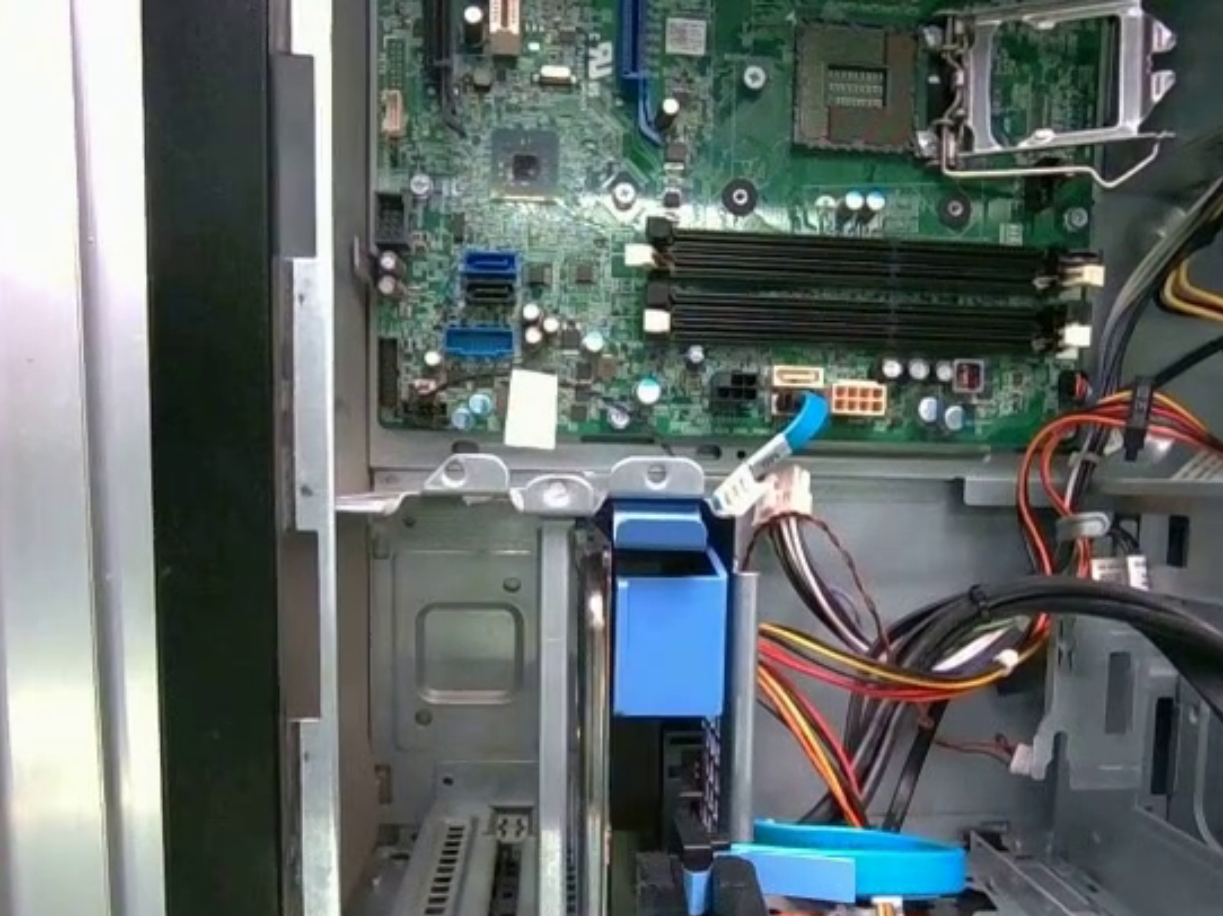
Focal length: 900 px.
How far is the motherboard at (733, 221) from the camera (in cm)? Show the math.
Actual size ≈ 24.5 cm
Edges: (373, 219), (1089, 224)
Size in the image = sqrt((1089 - 373)^2 + (224 - 219)^2) = 716 px
Distance from the camera = focal length * actual size / size in the image = 900 * 24.5 / 716 = 30.8 cm
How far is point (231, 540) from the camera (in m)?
0.14
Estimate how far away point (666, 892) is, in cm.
15.7
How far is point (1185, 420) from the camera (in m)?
0.28
